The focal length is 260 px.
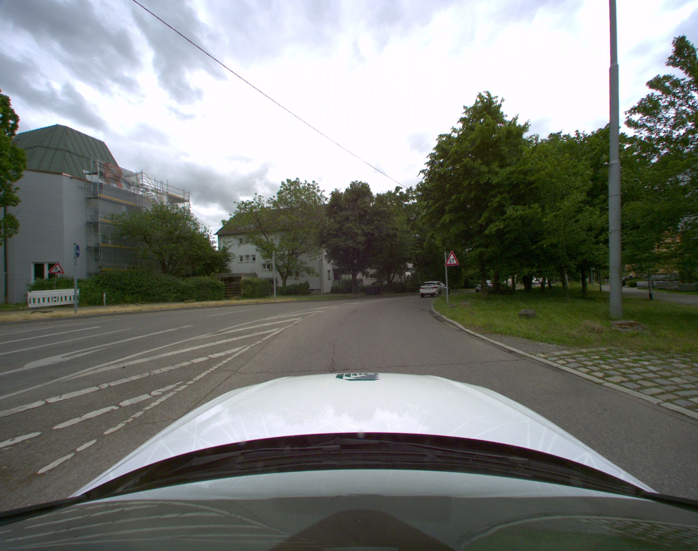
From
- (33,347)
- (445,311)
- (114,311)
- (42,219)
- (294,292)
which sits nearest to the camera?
(33,347)

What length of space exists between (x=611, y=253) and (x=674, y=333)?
312 cm

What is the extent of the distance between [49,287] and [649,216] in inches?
1247

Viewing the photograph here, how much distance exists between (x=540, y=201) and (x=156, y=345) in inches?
617

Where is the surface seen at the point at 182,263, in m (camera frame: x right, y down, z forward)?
(-14.86, -0.92, 22.58)

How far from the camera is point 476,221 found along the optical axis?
1337 centimetres

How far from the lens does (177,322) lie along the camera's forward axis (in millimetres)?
9068

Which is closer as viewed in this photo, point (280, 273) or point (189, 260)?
point (189, 260)

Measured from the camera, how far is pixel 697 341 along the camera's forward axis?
471 centimetres

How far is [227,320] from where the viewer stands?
9438mm

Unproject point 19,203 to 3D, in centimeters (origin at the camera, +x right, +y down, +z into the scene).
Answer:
(-2025, -423, 1583)

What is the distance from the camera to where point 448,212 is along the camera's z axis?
45.8 ft

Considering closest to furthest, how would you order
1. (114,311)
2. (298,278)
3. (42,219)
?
1. (114,311)
2. (42,219)
3. (298,278)

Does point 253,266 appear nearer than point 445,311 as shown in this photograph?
No

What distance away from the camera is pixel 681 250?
730 cm

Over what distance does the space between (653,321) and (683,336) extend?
1944 mm

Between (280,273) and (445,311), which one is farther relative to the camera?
(280,273)

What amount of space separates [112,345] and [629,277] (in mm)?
14490

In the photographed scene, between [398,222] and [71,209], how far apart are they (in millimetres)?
28344

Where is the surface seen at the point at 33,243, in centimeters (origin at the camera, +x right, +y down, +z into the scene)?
(-2377, -222, 1939)

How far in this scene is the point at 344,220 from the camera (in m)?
23.8

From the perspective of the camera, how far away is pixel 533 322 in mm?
7337

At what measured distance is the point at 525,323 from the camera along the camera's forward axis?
716 centimetres
